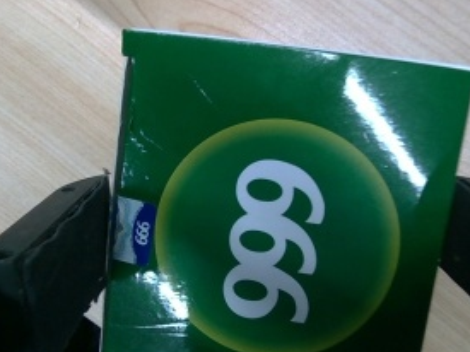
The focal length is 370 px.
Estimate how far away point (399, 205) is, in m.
0.08
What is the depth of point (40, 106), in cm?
16.3
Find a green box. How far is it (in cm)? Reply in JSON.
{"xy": [291, 144], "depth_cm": 8.2}
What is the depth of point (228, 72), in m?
0.08
